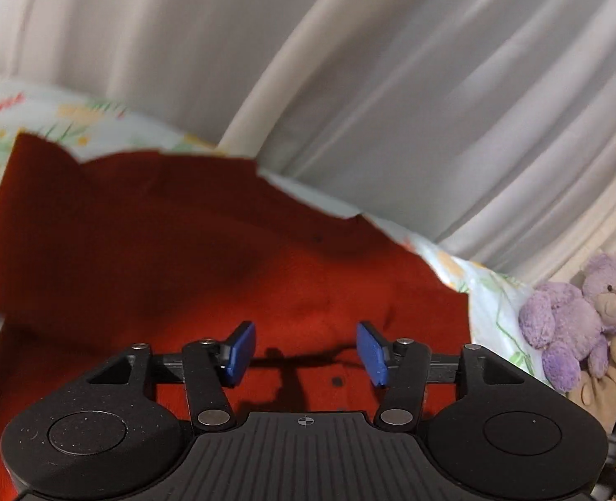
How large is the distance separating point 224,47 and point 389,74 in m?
0.220

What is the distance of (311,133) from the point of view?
0.434m

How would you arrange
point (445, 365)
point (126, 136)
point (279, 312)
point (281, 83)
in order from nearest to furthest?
point (445, 365) → point (279, 312) → point (126, 136) → point (281, 83)

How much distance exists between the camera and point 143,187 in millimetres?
251

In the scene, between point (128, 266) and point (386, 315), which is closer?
point (128, 266)

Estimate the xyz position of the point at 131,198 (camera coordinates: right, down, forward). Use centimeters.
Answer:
(-15.3, -4.5, 23.6)

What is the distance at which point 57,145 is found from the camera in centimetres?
19.3

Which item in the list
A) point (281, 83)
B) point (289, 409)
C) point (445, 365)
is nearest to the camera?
point (445, 365)

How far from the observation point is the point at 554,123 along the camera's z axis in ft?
1.319

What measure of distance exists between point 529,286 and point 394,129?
2.043ft

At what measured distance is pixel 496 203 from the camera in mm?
546

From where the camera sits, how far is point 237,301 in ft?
0.774

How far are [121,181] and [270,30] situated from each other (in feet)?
0.803

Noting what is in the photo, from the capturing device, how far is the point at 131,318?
0.582 feet

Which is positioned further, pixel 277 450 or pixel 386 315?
pixel 386 315

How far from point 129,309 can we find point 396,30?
424mm

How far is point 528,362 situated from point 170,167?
0.625 m

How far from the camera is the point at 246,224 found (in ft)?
0.979

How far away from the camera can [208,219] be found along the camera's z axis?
10.87 inches

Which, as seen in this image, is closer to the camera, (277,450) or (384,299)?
(277,450)

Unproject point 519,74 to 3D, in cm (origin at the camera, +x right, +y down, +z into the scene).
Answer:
(33.3, -27.8, 34.7)

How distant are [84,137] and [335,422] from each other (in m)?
0.347

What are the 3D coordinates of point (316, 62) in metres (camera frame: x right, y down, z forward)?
(0.010, -0.223, 0.322)
